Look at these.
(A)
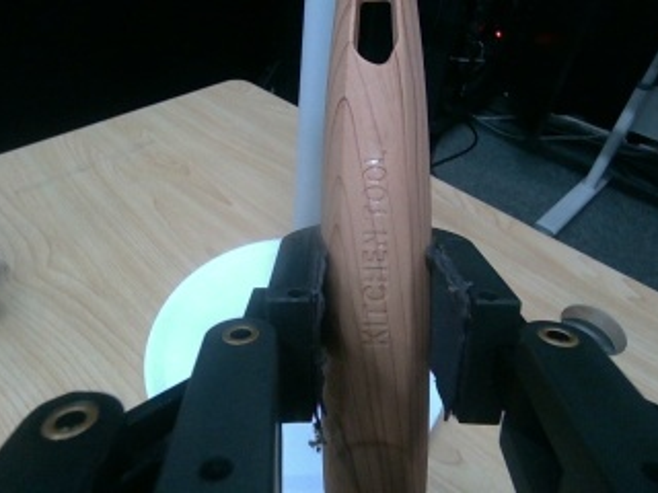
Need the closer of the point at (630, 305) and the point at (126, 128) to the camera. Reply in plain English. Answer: Of the point at (630, 305) and the point at (126, 128), the one in front from the camera's view is the point at (630, 305).
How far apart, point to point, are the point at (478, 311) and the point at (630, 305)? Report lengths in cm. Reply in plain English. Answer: The 3D distance between the point at (478, 311) and the point at (630, 305) comes to 38.3 centimetres.
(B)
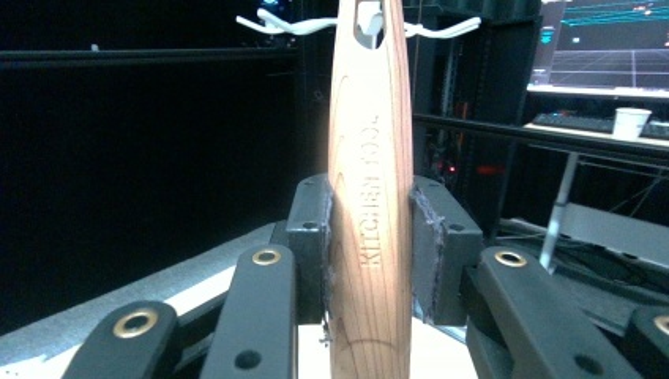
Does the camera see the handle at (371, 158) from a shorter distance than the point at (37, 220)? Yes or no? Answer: yes
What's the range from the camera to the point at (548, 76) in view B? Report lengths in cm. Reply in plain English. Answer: The distance from the camera to the point at (548, 76) in view B is 130.1 centimetres.
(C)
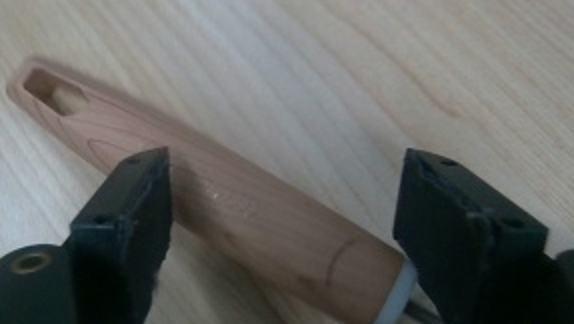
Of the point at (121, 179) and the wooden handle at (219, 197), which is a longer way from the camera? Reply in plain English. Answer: Of the point at (121, 179) and the wooden handle at (219, 197), the one sitting further away is the wooden handle at (219, 197).
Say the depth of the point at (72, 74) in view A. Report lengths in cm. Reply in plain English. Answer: Seen from the camera, the point at (72, 74) in view A lies at a depth of 119.3 centimetres.
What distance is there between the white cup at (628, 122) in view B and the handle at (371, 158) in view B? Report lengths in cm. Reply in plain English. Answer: As the crow flies, the white cup at (628, 122) in view B to the handle at (371, 158) in view B is 119.3 centimetres.
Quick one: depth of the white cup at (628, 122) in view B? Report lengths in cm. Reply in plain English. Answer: The estimated depth of the white cup at (628, 122) in view B from the camera is 94.5 centimetres.
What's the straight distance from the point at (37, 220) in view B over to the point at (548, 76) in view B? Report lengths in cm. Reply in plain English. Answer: As the crow flies, the point at (37, 220) in view B to the point at (548, 76) in view B is 182.6 centimetres.
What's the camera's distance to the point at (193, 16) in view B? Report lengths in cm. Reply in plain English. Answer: The distance from the camera to the point at (193, 16) in view B comes out to 121.0 centimetres.
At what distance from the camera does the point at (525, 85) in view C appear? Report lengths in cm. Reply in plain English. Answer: The range from the camera to the point at (525, 85) in view C is 15.5 centimetres.
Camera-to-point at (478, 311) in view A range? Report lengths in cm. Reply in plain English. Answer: The photo places the point at (478, 311) in view A at a depth of 7.3 centimetres.
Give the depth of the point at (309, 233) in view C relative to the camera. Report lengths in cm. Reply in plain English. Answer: The camera sees the point at (309, 233) in view C at a depth of 11.3 centimetres.
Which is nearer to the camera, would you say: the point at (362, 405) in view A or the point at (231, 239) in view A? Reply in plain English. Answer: Out of the point at (362, 405) in view A and the point at (231, 239) in view A, closest to the camera is the point at (362, 405) in view A.
